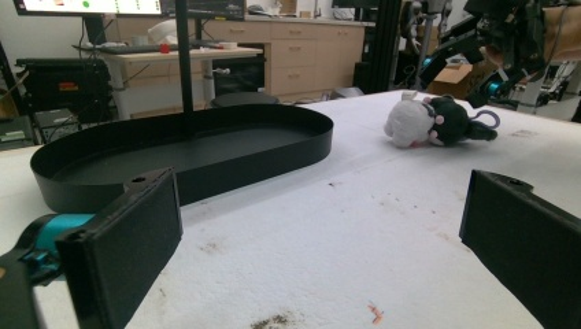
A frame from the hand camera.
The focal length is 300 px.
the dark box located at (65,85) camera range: 221.5 centimeters.
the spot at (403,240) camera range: 20.7 centimeters.
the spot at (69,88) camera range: 223.7 centimeters.
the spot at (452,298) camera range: 16.4 centimeters.
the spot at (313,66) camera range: 323.6 centimeters.
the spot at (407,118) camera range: 34.6 centimeters.
